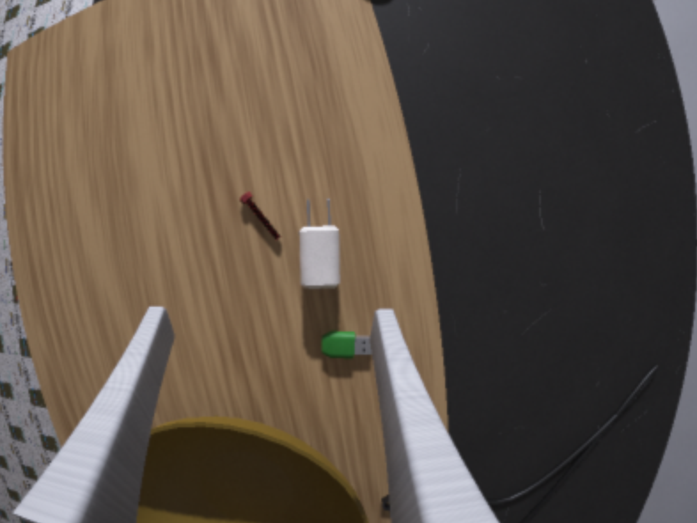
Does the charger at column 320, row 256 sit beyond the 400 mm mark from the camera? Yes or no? No.
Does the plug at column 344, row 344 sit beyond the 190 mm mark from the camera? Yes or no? Yes.
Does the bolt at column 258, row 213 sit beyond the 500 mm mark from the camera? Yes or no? No.
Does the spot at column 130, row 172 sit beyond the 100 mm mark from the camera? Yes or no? Yes.
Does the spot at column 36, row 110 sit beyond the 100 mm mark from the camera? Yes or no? Yes.
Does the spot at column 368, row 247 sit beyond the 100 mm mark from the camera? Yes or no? Yes.
